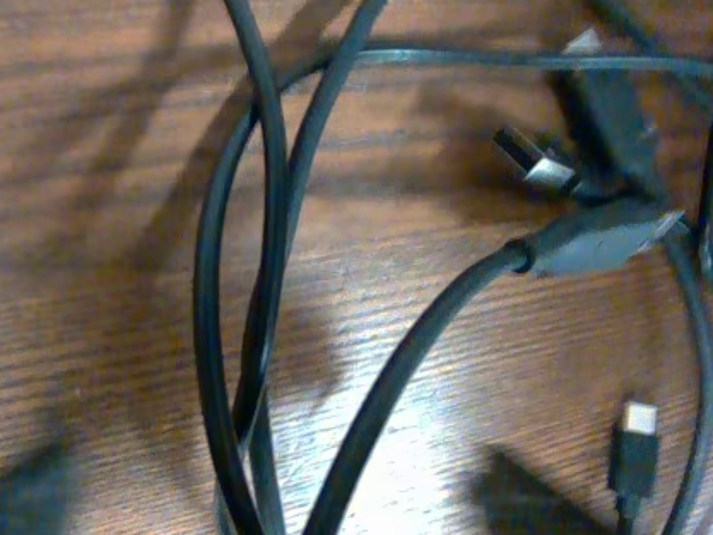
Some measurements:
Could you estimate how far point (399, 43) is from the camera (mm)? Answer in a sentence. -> That's 112 mm.
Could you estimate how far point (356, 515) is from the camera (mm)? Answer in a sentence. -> That's 121 mm.
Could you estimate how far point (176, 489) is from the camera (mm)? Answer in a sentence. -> That's 103 mm.
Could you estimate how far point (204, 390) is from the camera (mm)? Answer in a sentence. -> That's 99 mm.
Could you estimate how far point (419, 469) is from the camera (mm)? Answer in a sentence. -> That's 127 mm.
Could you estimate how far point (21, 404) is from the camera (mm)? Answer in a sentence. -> That's 89 mm.
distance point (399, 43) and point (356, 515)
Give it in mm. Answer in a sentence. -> The distance is about 99 mm.
